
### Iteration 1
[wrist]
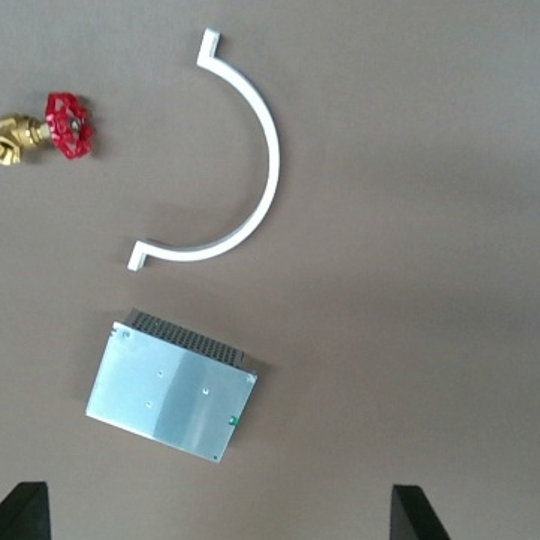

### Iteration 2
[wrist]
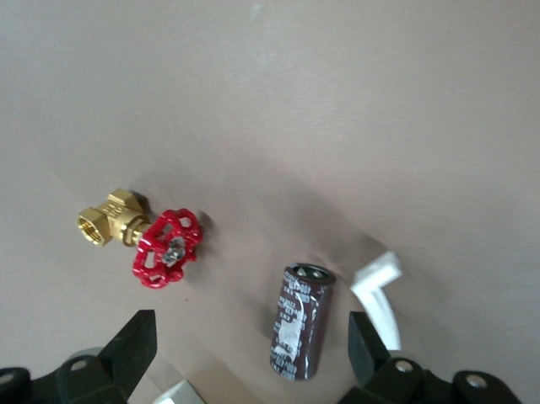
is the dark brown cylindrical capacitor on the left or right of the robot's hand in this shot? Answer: right
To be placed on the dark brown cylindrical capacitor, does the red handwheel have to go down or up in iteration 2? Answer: down
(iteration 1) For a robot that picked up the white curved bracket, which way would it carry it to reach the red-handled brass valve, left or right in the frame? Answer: left
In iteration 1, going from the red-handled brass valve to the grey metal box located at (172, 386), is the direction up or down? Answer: down
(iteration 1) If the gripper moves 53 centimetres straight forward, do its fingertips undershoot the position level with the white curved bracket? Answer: no
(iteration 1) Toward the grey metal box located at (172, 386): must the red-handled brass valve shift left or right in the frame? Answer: right
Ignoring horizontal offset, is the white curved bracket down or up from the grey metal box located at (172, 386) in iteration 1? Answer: up
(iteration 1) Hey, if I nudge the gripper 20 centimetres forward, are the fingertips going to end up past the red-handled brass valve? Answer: no
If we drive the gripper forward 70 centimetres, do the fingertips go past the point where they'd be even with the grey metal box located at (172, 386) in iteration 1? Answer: yes
